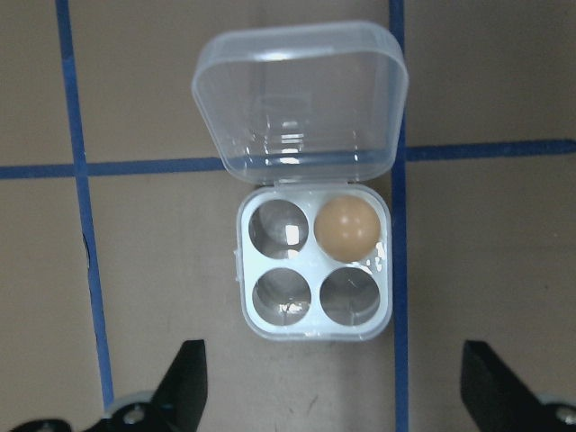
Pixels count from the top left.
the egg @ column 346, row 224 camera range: 24.9 centimetres.
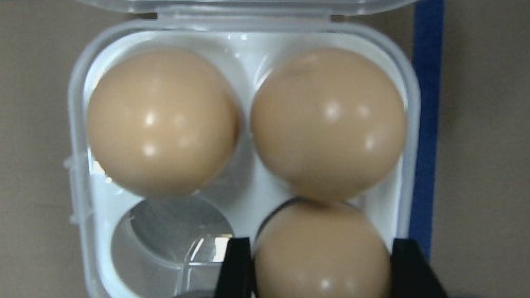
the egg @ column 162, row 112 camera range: 12.1 centimetres.
